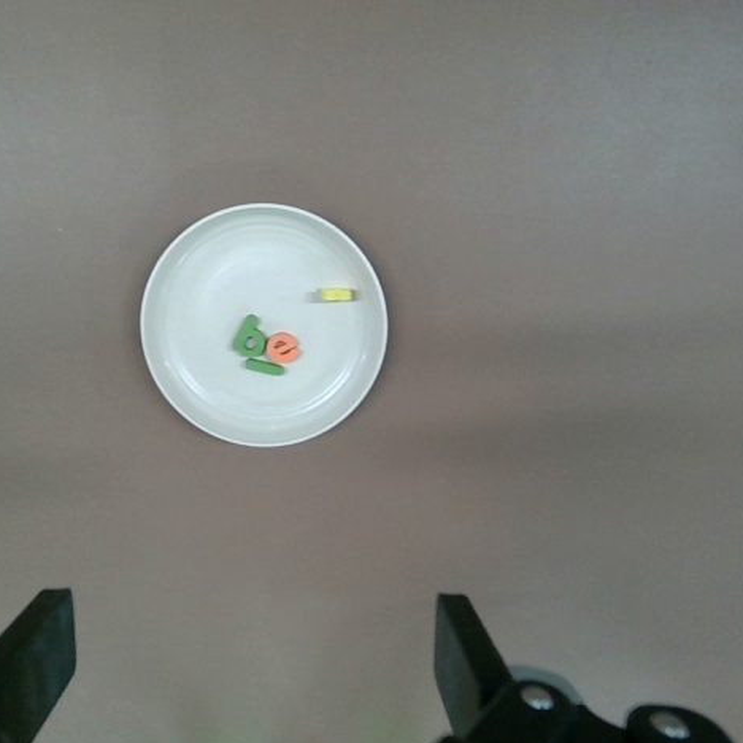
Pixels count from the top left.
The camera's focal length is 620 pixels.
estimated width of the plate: 198 mm
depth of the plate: 497 mm
